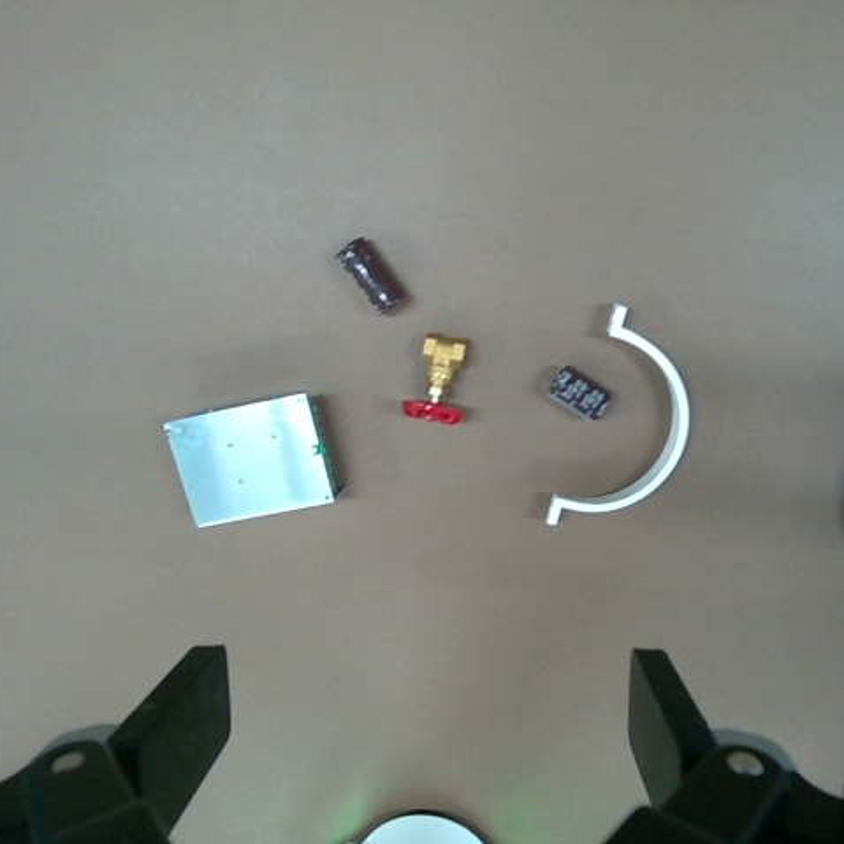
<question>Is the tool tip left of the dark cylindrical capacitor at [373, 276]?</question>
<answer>no</answer>
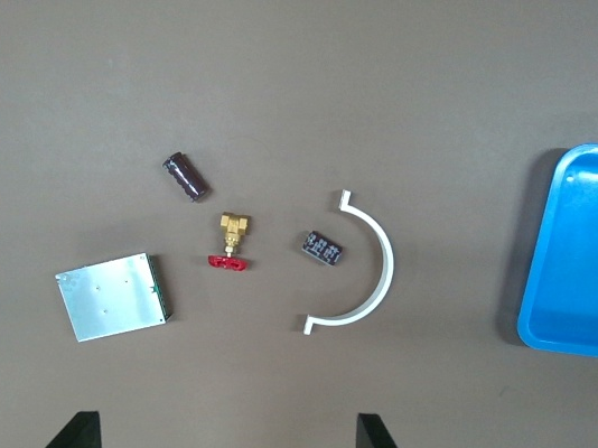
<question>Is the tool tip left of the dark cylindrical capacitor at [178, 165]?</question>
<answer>no</answer>
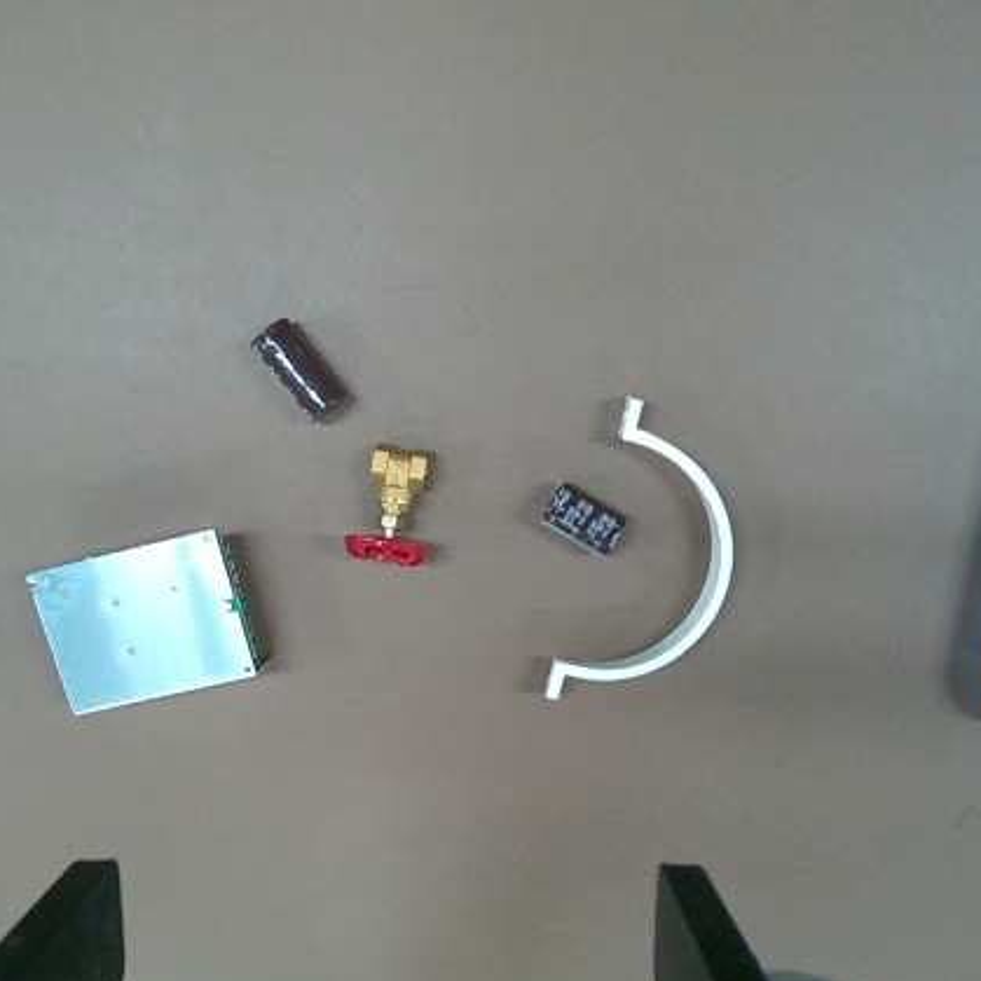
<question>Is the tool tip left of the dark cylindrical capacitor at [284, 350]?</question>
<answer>no</answer>
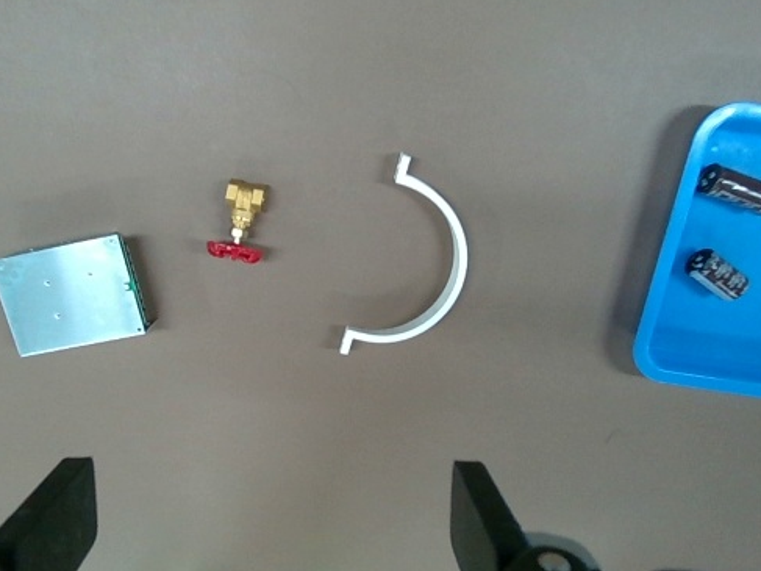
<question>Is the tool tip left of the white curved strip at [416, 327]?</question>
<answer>yes</answer>
